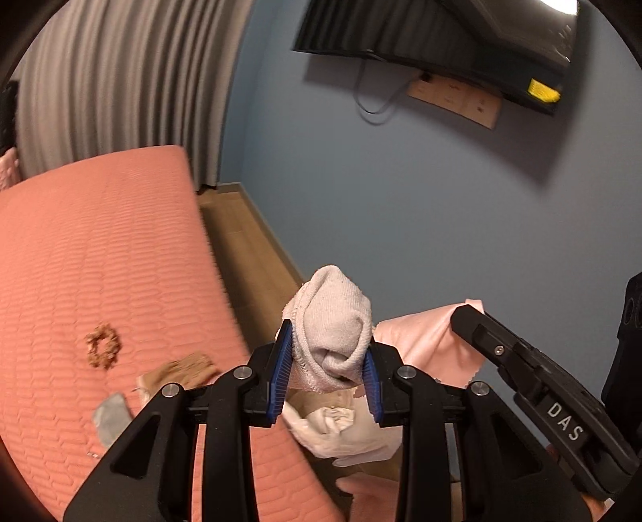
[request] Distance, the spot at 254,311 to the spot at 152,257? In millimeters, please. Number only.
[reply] 633
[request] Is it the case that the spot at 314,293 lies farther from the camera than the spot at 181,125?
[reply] no
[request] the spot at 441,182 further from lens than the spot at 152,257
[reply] yes
